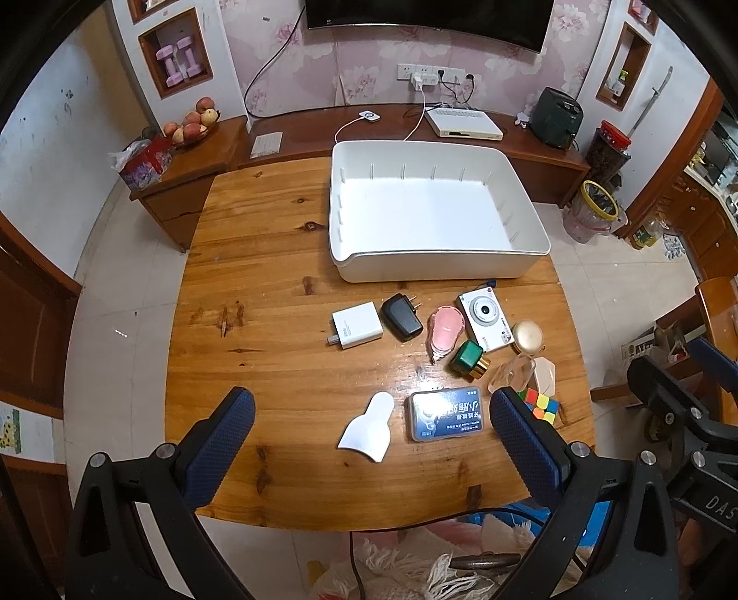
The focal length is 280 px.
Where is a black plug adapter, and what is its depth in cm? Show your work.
Location: (398, 311)
Edges: (392, 297), (418, 335)
Size in the image = √((418 − 392)² + (335 − 297)²) = 46 px
Actual size ≈ 5.9 cm
Depth = focal length × actual size ÷ size in the image = 280 × 5.9 ÷ 46 = 35.9 cm
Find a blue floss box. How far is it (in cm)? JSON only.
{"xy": [442, 413], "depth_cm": 29.8}
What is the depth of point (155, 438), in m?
0.85
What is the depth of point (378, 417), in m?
0.31
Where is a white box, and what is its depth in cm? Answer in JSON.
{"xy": [416, 211], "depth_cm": 45.5}
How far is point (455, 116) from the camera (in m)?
1.02
